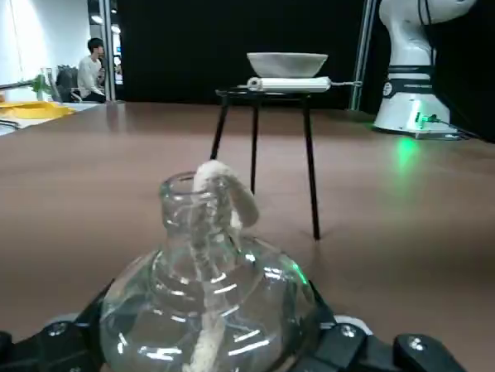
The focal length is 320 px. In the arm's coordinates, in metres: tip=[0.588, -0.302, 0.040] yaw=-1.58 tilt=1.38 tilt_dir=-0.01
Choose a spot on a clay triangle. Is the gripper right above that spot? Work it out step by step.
Clay triangle: pixel (289, 84)
Spot straight below the gripper: (214, 352)
Gap right in the picture ≈ 0.050 m
Gap up in the picture ≈ 0.130 m
Picture right, in the arm's axes = (cos(yaw), sin(yaw)) = (cos(-1.58), sin(-1.58)) = (-0.009, -1.000)
Picture up, in the arm's axes = (-sin(yaw), cos(yaw)) = (1.000, -0.009)
Move = gap right · picture right + gap up · picture up = 0.050 · (-0.009, -1.000) + 0.130 · (1.000, -0.009) = (0.130, -0.051) m
New position = tip + move = (0.588, -0.302) + (0.130, -0.051) = (0.718, -0.353) m
Distance to move = √(0.130² + (-0.051)²) = 0.140 m
Lined up (within 0.02 m)? 0.140 ≥ 0.02, so no
